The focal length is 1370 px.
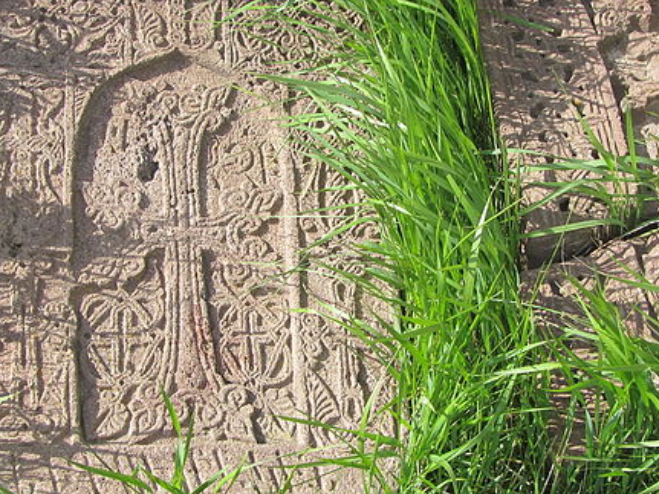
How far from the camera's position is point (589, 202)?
2607mm

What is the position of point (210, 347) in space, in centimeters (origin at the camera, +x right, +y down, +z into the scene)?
(-22, 18, 248)

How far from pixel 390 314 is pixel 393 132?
1.13ft

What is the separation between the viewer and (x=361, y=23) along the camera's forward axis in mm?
2920

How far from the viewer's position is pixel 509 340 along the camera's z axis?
2425mm

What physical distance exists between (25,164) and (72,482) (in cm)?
66

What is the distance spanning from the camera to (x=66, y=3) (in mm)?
2817

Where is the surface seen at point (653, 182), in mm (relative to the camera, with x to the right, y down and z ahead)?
(614, -122, 2583)

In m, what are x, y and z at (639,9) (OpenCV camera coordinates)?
(0.66, -0.51, 2.91)

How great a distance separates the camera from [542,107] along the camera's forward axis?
9.01ft

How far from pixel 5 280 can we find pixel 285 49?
78 centimetres

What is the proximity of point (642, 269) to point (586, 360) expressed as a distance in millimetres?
239

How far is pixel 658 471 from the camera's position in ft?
7.69

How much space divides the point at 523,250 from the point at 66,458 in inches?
36.5

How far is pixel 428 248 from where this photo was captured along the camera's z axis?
98.8 inches

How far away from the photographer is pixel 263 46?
9.38ft

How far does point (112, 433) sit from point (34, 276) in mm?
341

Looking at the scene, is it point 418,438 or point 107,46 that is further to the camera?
point 107,46

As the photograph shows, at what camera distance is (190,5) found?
287cm

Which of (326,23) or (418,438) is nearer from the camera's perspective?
(418,438)
